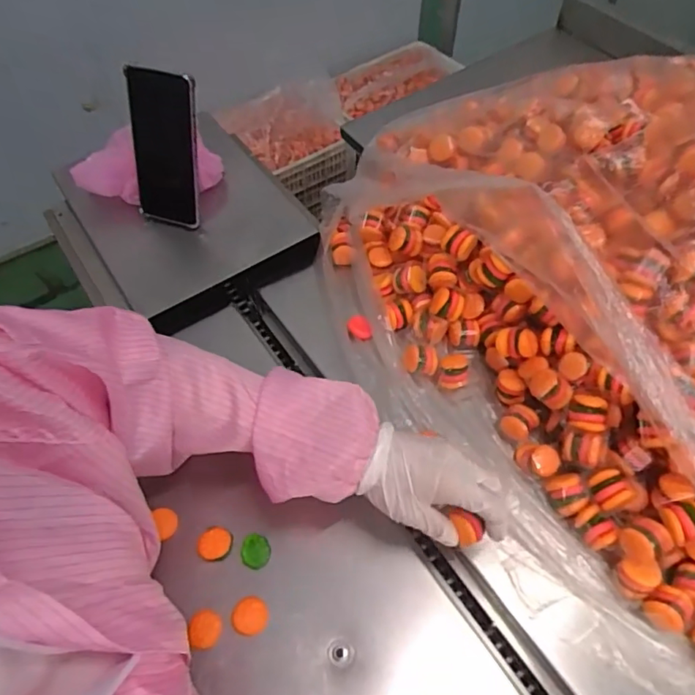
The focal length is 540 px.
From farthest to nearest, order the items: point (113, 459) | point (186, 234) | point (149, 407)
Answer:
point (186, 234), point (149, 407), point (113, 459)

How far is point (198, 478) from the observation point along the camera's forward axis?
20.84 inches

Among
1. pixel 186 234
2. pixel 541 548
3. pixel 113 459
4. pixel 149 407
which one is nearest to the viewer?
pixel 113 459

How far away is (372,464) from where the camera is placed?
400 mm

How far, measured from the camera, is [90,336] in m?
0.354

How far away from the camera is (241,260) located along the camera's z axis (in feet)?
2.189

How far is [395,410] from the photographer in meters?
0.538

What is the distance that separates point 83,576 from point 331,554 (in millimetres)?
238

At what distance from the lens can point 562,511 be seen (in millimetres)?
471

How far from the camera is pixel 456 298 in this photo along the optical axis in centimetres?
56.6

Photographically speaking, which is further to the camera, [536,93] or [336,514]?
[536,93]

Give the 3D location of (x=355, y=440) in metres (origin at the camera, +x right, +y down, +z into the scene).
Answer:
(0.006, 0.068, 0.395)

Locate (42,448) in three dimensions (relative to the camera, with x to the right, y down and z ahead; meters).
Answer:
(-0.180, 0.059, 0.317)

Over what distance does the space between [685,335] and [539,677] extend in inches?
12.26

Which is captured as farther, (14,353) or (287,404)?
(287,404)

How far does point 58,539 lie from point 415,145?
547 millimetres

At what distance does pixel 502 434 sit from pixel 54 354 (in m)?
0.399

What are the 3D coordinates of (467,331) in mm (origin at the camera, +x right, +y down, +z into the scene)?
(127, -17, 570)

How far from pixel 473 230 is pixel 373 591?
34.5 centimetres

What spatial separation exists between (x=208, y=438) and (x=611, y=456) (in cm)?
35.2

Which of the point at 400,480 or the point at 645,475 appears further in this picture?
the point at 645,475

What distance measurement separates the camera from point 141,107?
23.13 inches

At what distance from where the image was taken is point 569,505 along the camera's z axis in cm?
46.8
